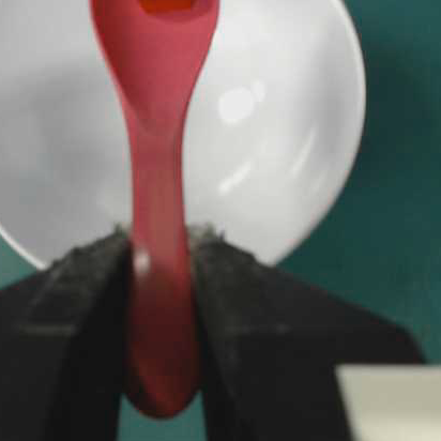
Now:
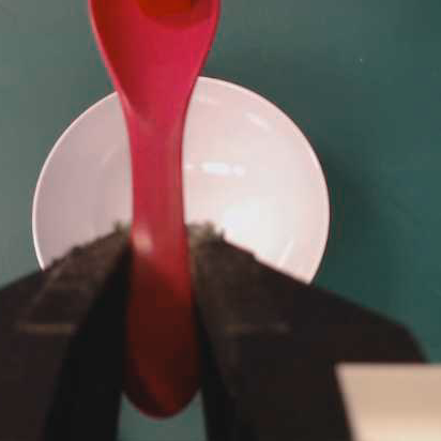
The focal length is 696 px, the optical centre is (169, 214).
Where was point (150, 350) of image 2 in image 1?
moved
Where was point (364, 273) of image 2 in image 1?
[408, 171]
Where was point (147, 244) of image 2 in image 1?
moved
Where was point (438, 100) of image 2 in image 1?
out of view
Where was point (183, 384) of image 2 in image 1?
on the gripper
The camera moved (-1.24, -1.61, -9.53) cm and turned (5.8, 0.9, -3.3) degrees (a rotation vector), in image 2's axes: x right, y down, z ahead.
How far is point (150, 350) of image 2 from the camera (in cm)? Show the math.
In image 1: it moved, so can't triangulate
Depth by eye: about 13.9 cm
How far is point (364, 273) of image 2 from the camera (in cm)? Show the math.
In image 1: (408, 171)
Lens distortion: small
Without the rotation = (408, 171) rotated by (-5.8, -0.9, 3.3) degrees = (396, 255)
Shift in x = 396 - 364 = 32 px
Pixels from centre = 396 - 169 = 227 px
Depth = (focal length * move right - pixels from centre * move ahead) / shift = (696 * (-1.24) - 227 * (-9.53)) / 32 = (-863.04 - (-2163.31)) / 32 = 1300.27 / 32 = 40.6 cm
